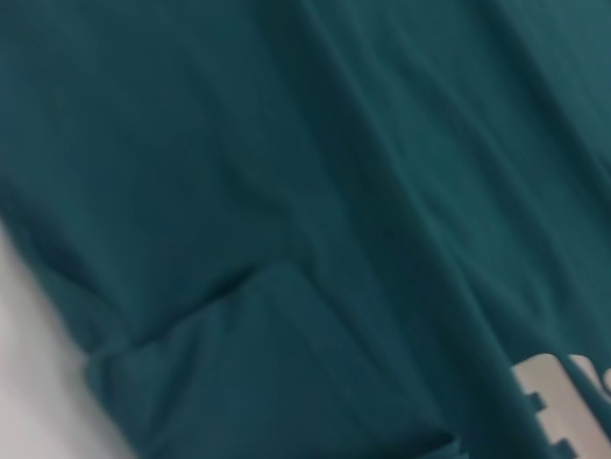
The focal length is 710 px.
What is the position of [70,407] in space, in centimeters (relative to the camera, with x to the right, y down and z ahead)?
(-6.9, 5.2, 21.1)

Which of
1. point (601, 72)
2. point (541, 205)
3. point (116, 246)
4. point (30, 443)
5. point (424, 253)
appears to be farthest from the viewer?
point (601, 72)

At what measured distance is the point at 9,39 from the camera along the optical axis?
0.894 ft

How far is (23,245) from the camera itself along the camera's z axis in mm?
231

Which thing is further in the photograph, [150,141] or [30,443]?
[150,141]

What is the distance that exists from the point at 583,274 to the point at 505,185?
0.185ft

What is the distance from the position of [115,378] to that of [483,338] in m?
0.14

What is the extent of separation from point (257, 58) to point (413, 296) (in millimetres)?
131

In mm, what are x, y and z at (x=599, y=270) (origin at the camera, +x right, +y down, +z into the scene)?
(144, 20, 349)

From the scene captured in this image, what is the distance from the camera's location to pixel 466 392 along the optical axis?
0.27 meters

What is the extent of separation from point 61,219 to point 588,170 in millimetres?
285

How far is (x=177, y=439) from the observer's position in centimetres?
21.7

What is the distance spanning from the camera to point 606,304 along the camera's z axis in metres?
0.34

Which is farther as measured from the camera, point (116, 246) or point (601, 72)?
point (601, 72)

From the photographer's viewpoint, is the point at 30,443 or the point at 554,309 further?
the point at 554,309

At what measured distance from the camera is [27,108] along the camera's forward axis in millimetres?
259

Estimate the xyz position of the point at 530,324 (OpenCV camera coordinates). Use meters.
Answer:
(0.095, 0.040, 0.301)

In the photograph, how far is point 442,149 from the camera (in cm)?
35.1

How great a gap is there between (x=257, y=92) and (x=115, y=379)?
0.492 feet

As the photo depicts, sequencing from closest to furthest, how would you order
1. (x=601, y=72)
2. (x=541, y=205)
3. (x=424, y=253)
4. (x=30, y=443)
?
(x=30, y=443)
(x=424, y=253)
(x=541, y=205)
(x=601, y=72)

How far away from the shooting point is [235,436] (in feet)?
0.74

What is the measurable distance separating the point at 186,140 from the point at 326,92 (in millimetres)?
82

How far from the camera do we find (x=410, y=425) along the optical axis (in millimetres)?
255
